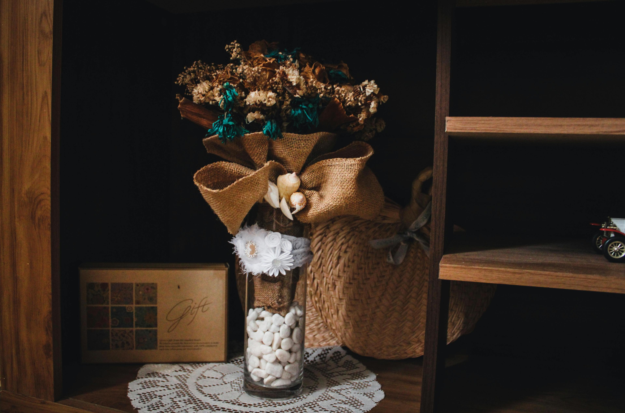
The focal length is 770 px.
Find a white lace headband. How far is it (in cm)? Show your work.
Pixel: (270, 251)
Opposite edges: (230, 243), (312, 256)
Apparent size = sqrt((312 - 230)^2 + (256 - 243)^2) = 83 px
True size: about 11.3 cm
Depth = focal length * true size / apparent size = 770 * 11.3 / 83 = 104.8 cm
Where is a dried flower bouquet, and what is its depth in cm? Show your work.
Pixel: (280, 183)
Opposite edges: (275, 43), (277, 396)
Apparent size = sqrt((277 - 275)^2 + (396 - 43)^2) = 353 px
True size: about 48.4 cm
Depth = focal length * true size / apparent size = 770 * 48.4 / 353 = 105.6 cm
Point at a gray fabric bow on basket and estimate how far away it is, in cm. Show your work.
Pixel: (405, 239)
Opposite edges: (386, 256), (431, 214)
Apparent size = sqrt((431 - 386)^2 + (256 - 214)^2) = 62 px
True size: about 9.5 cm
Depth = focal length * true size / apparent size = 770 * 9.5 / 62 = 118.0 cm
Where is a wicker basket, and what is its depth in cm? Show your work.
Pixel: (381, 285)
Opposite edges: (312, 248), (469, 330)
Apparent size = sqrt((469 - 312)^2 + (330 - 248)^2) = 177 px
True size: about 27.8 cm
Depth = focal length * true size / apparent size = 770 * 27.8 / 177 = 120.9 cm
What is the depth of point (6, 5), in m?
1.065
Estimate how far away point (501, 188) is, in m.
1.205
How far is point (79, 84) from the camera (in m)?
1.178
